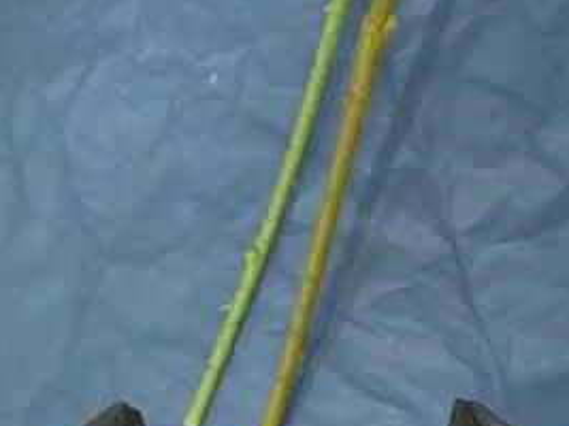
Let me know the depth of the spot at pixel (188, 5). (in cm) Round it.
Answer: 32cm.
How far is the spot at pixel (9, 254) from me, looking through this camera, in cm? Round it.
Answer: 35cm.
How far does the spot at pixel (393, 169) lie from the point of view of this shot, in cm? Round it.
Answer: 28cm.
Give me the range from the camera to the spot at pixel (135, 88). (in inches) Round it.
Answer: 13in.
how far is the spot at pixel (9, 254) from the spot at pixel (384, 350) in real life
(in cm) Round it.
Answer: 15cm.
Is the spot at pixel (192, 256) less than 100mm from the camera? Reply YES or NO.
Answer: NO.
